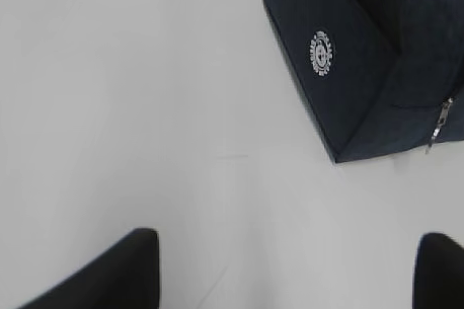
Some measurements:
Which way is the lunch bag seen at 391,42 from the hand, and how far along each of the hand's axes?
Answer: 4.1 cm to the right, then 3.6 cm up, then 9.9 cm forward
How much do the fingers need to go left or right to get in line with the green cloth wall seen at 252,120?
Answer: I can't spot any green cloth wall.
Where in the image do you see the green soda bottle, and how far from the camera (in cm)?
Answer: I can't tell, because I don't see any green soda bottle.
